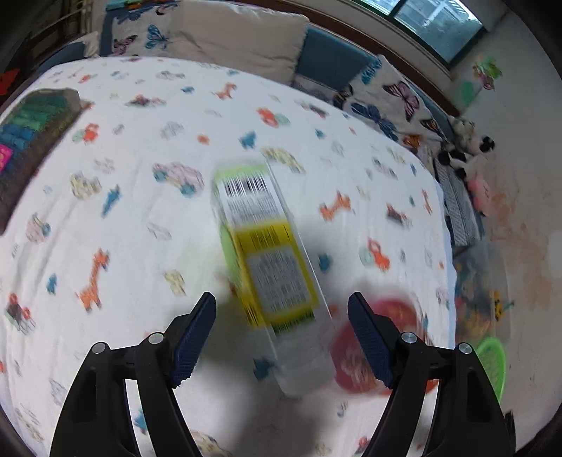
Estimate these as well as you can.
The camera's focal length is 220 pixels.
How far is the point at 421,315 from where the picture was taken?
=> Measured from the camera, the point at 421,315 is 21.7 centimetres away.
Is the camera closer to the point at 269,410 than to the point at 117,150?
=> Yes.
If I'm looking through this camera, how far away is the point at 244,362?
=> Looking through the camera, the point at 244,362 is about 14.0 centimetres away.
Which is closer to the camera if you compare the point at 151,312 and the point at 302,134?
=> Between the point at 151,312 and the point at 302,134, the lens is nearest to the point at 151,312.
